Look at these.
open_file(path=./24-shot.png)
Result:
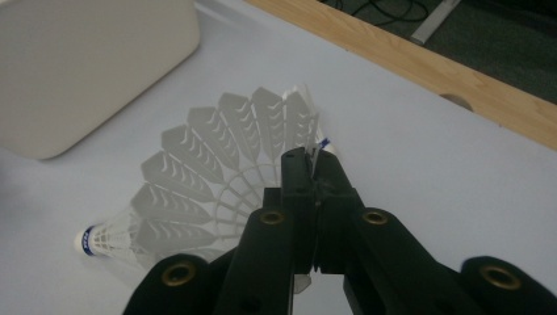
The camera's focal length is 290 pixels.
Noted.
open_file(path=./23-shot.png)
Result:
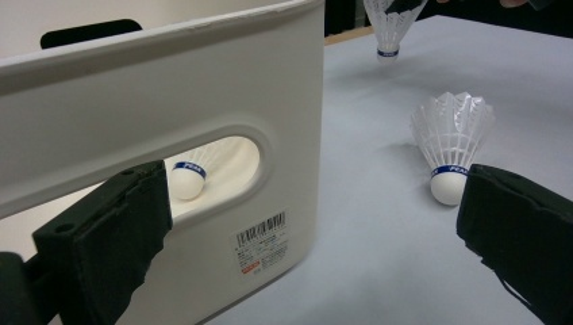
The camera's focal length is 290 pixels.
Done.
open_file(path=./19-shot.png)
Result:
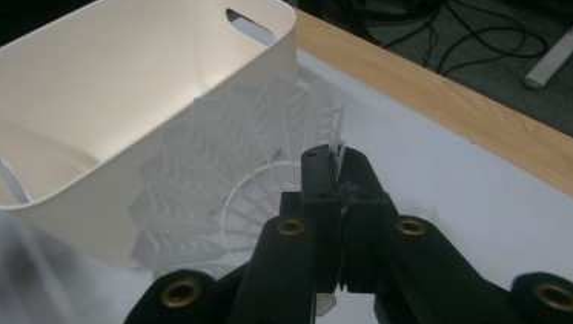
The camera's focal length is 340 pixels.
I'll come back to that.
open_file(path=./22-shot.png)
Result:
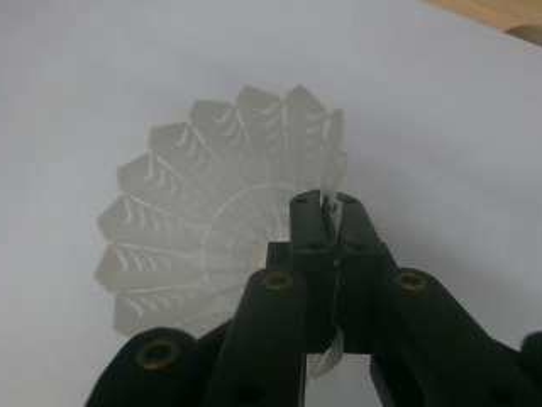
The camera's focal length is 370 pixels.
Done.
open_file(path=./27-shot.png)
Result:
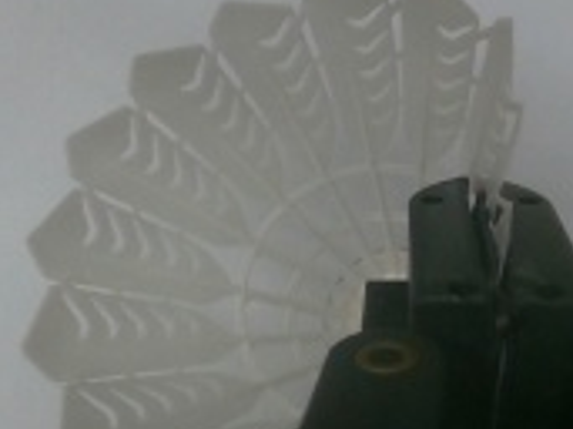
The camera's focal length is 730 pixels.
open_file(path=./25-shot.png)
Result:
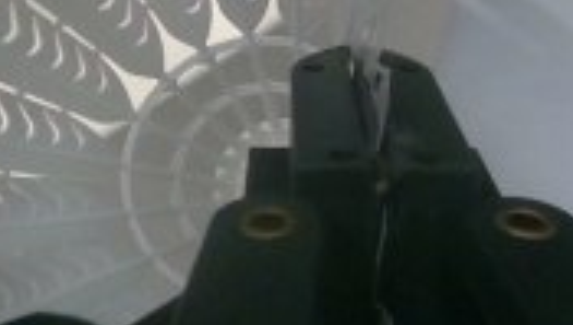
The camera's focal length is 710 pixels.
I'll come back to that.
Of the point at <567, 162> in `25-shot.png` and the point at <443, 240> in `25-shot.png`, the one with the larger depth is the point at <567, 162> in `25-shot.png`.
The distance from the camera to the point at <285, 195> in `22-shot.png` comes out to 16.9 centimeters.
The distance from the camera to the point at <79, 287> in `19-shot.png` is 31.6 centimeters.
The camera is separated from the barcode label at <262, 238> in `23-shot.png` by 14.2 centimeters.
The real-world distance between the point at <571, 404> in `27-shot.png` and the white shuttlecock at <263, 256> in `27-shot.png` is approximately 9.9 centimeters.
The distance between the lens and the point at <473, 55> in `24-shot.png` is 130.2 centimeters.
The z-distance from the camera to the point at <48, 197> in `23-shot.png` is 7.9 centimeters.
